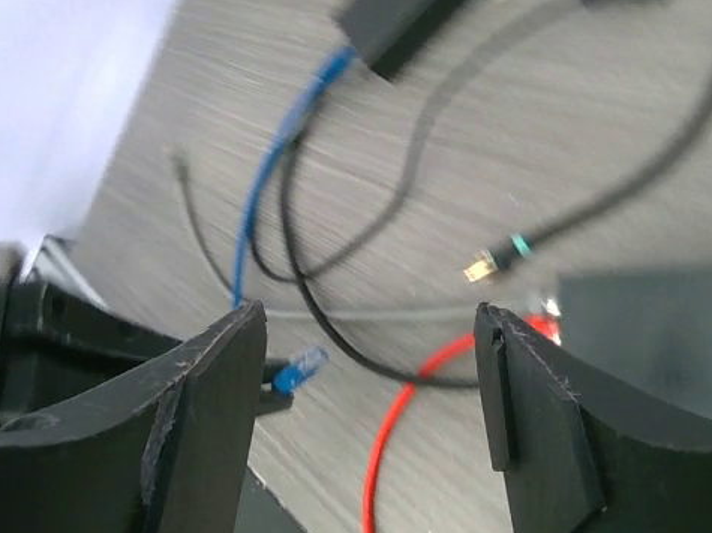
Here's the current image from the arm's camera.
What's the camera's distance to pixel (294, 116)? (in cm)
48.3 centimeters
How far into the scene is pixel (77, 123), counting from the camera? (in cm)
70.6 centimeters
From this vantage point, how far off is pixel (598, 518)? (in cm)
7.2 centimeters
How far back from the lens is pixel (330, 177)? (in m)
0.442 meters
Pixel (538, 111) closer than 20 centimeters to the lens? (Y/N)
N
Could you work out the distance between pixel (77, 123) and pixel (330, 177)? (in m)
0.423 meters
